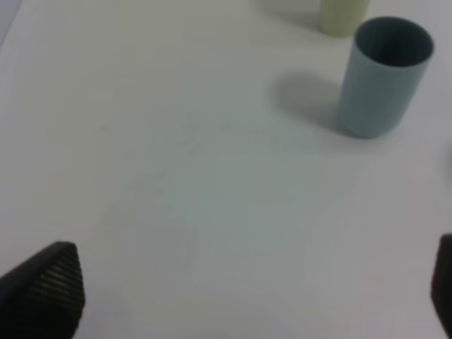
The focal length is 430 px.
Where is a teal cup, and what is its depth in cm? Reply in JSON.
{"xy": [382, 76], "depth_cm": 38.3}
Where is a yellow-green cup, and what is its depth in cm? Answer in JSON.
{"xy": [342, 15], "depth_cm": 51.9}
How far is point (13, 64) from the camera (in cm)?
52.9
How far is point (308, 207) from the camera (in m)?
0.399
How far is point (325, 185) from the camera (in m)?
0.414
